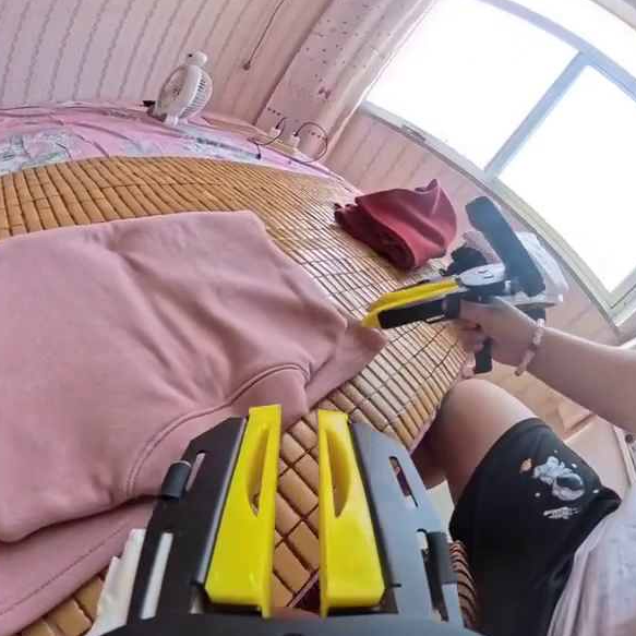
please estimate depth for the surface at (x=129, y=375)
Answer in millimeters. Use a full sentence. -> The surface at (x=129, y=375) sits 222 millimeters from the camera.
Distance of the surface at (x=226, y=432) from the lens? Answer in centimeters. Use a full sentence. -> Looking through the camera, the surface at (x=226, y=432) is about 9.5 centimeters away.
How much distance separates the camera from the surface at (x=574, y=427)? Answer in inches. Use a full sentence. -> The range from the camera to the surface at (x=574, y=427) is 40.0 inches.
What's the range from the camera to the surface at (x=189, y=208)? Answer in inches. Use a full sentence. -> The range from the camera to the surface at (x=189, y=208) is 20.0 inches.
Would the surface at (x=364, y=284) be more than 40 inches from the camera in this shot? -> no
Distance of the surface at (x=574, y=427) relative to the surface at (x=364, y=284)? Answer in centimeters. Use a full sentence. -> The distance from the surface at (x=364, y=284) to the surface at (x=574, y=427) is 123.0 centimeters.
